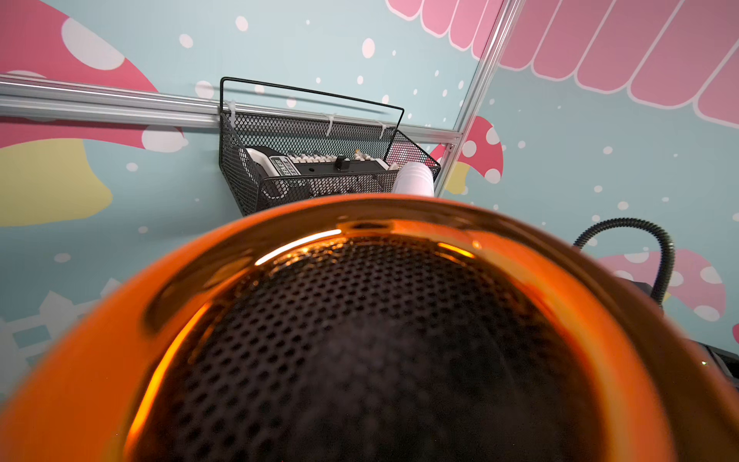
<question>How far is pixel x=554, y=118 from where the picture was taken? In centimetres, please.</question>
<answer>63.6 centimetres</answer>
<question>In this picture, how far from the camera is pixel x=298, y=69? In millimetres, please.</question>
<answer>435 millimetres</answer>
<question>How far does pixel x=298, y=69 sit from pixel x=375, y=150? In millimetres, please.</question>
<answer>217 millimetres</answer>
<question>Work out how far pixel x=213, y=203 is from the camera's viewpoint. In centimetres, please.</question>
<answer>44.9 centimetres</answer>
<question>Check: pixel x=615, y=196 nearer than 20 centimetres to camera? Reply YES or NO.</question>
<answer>NO</answer>
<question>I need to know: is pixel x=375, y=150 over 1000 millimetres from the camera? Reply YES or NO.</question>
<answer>NO</answer>
